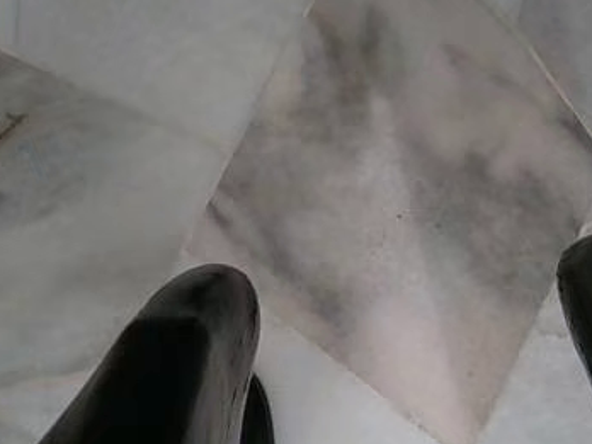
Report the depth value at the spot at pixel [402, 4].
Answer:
about 654 mm
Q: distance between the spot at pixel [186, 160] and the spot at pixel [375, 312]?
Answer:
about 227 mm
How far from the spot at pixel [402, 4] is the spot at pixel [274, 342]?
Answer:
about 340 mm
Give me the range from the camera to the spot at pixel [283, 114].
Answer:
about 650 mm
